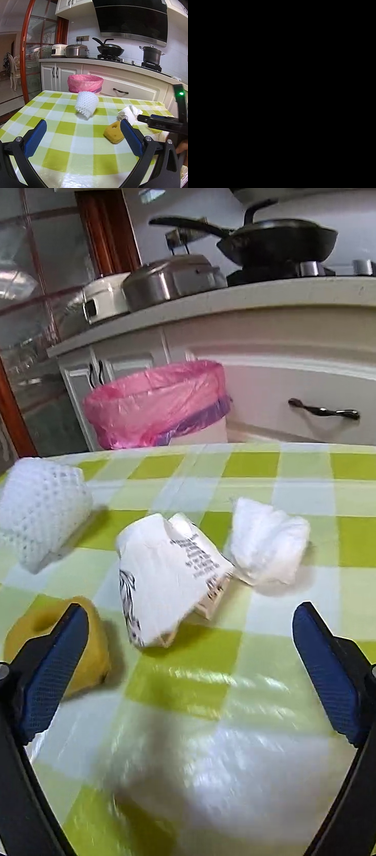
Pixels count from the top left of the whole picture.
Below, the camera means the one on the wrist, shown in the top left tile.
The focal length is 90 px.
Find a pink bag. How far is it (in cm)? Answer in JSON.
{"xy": [85, 83], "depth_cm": 52.1}
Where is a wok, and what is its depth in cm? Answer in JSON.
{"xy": [111, 49], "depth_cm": 75.7}
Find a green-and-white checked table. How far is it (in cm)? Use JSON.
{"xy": [69, 130], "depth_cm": 25.5}
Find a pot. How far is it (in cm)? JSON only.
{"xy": [151, 55], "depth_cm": 57.5}
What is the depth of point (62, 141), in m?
0.213
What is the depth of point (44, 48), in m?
1.304
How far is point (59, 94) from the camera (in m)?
0.502
